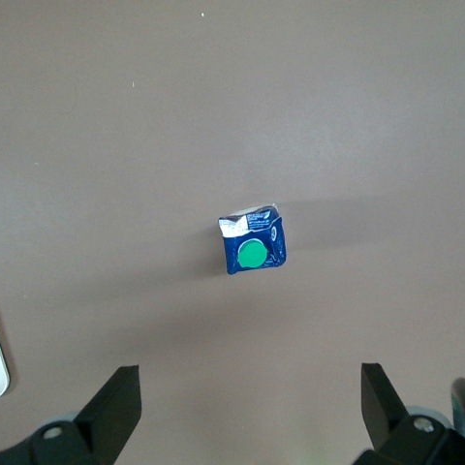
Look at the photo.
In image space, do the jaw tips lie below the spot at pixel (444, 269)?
Yes.
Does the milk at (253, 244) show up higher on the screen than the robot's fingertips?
Yes.
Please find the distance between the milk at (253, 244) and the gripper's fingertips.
Around 27.3 centimetres to the milk at (253, 244).
